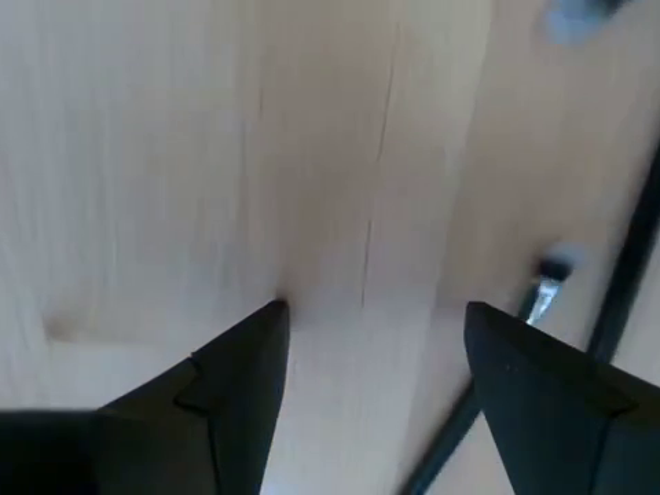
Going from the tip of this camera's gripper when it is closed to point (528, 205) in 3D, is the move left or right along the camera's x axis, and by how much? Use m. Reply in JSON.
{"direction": "right", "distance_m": 0.031}

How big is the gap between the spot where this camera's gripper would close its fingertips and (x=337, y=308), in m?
0.012

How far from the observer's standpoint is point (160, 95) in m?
0.086

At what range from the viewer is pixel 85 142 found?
8.9 cm

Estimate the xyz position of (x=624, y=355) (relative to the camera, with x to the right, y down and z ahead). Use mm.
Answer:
(80, 29, 118)

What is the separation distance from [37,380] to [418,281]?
95 millimetres

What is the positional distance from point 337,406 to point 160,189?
0.072 meters

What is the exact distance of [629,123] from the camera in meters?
0.092

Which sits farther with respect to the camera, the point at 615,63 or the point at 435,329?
the point at 435,329

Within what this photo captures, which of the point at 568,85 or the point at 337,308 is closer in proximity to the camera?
the point at 568,85

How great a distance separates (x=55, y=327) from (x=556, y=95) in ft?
0.393

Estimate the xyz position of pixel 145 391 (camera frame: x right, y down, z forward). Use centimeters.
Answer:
(-2.7, 2.1, 6.5)

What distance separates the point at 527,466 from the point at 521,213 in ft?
0.170

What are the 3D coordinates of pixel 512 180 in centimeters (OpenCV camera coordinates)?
(4.0, -1.5, 9.6)

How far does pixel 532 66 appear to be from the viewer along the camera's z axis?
86 mm

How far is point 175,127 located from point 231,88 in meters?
0.014

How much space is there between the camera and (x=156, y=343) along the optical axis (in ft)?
0.355

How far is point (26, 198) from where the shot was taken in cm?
9.4

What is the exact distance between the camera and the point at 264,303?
0.350ft

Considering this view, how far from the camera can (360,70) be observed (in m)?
0.085

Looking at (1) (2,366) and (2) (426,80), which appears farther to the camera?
(1) (2,366)

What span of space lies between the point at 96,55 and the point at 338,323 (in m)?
0.076

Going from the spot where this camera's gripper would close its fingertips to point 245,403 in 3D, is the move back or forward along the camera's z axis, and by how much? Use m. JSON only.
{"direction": "back", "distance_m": 0.036}

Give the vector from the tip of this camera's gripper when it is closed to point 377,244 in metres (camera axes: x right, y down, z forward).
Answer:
(-0.002, -0.019, -0.008)

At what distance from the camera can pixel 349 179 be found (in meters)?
0.095
